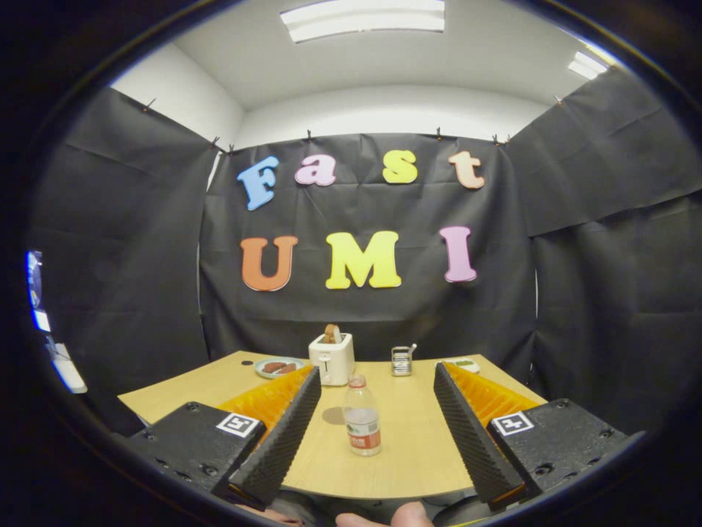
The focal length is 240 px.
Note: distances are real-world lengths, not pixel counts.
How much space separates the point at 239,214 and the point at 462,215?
124.1cm

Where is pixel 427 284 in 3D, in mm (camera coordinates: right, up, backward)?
(347, -108, -1050)

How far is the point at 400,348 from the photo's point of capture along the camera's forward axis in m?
0.824

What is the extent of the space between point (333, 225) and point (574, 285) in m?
1.210

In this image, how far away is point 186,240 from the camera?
3.804 ft

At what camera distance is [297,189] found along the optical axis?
4.158ft

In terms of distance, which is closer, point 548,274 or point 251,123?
point 548,274

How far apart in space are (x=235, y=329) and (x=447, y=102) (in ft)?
7.831

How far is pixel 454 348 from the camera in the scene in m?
0.987

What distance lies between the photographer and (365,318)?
105.8cm

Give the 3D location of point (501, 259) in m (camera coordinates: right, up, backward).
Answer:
(0.744, 0.030, -1.028)

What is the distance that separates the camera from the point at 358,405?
12.56 inches

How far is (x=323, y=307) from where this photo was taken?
109.9cm

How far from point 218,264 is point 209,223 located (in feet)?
1.005

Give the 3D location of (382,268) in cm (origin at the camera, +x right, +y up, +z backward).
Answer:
(14.3, -2.9, -109.9)

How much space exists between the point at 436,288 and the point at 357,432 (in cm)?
85.0

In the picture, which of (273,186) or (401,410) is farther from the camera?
(273,186)

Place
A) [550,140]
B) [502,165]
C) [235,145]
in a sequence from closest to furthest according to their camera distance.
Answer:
[550,140], [502,165], [235,145]

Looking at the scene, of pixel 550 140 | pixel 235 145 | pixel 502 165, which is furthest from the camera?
pixel 235 145

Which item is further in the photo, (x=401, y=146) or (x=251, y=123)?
(x=251, y=123)

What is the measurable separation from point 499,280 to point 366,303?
66.4 cm

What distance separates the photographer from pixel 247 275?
47.16 inches

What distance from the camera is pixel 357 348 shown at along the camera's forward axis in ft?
3.402
